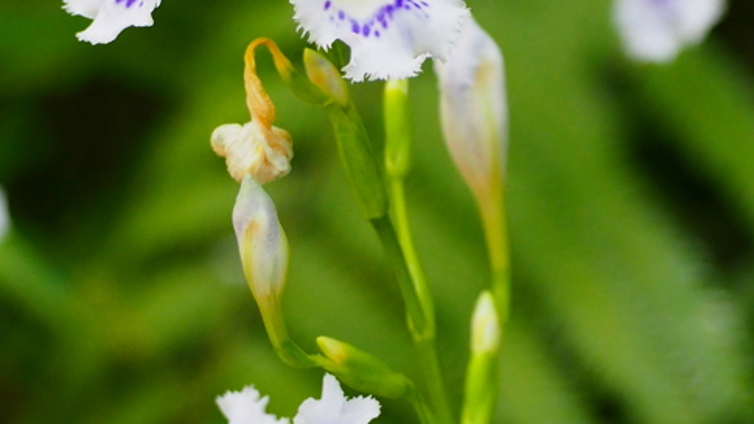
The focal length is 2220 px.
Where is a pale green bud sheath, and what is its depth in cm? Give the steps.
Location: (479, 137)
Edge pixels: (470, 17), (504, 312)
Size in pixels = sqrt((504 - 470)^2 + (312 - 17)^2) = 297 px
Actual size: about 4.2 cm
Distance = focal length * actual size / size in pixels = 2220 * 4.2 / 297 = 31.4 cm
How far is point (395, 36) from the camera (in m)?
0.259
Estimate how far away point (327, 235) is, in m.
0.555
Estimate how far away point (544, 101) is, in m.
0.558
